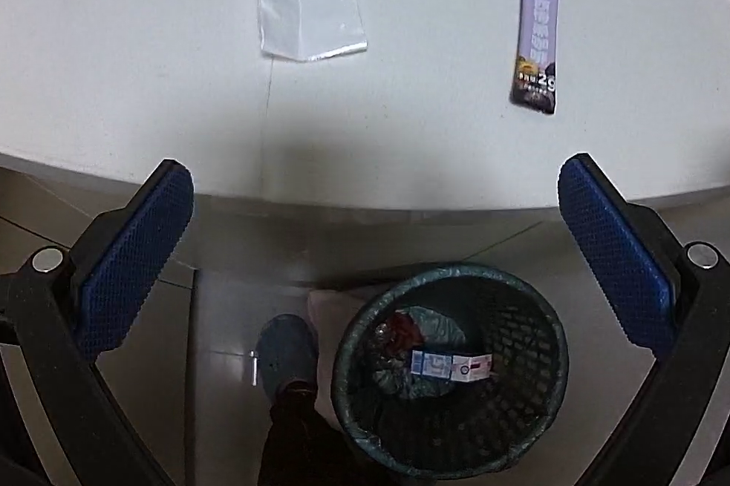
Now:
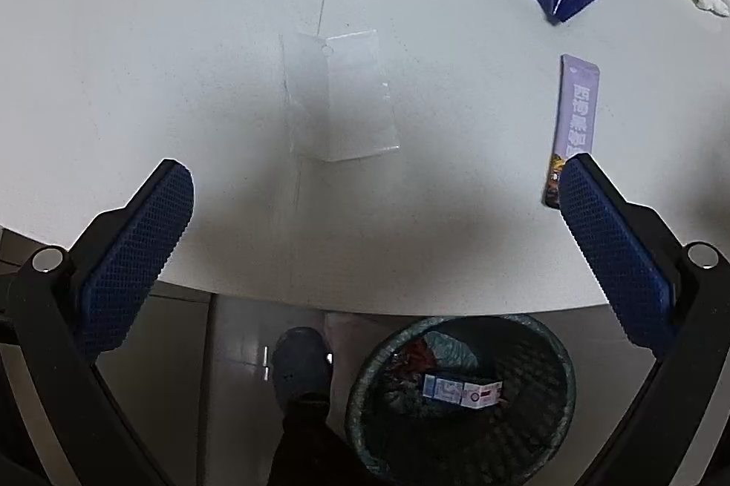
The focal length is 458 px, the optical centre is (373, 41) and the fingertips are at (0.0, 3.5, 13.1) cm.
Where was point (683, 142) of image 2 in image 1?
[648, 56]
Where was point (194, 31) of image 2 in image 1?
out of view
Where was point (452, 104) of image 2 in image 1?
[418, 15]
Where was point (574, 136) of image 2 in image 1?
[537, 41]
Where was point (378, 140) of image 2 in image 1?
[346, 39]
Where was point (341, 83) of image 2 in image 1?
out of view
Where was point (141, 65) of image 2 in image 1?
out of view
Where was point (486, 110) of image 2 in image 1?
[449, 17]
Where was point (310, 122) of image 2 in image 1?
[282, 26]
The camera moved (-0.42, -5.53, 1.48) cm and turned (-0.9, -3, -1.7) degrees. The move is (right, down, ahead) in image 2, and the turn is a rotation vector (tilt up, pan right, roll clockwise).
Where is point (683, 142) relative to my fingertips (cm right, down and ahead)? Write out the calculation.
Match in image 1: (648, 56)
Lens distortion: too large to triangulate
Depth ~ 25.0 cm
Right of the camera ~ 20.8 cm
Down from the camera ~ 6.7 cm
Offset = (right, down, depth) - fingertips = (20.8, 6.7, 25.0) - (0.0, 3.5, 13.1) = (20.8, 3.2, 11.9) cm
Is that point where the fingertips would close? no
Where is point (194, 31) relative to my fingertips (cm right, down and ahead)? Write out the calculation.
Match in image 1: out of view, so can't triangulate
Depth ~ 26.5 cm
Right of the camera ~ -10.9 cm
Down from the camera ~ -0.6 cm
Offset = (right, down, depth) - fingertips = (-10.9, -0.6, 26.5) - (0.0, 3.5, 13.1) = (-10.9, -4.1, 13.4) cm
Is that point where the fingertips would close? no
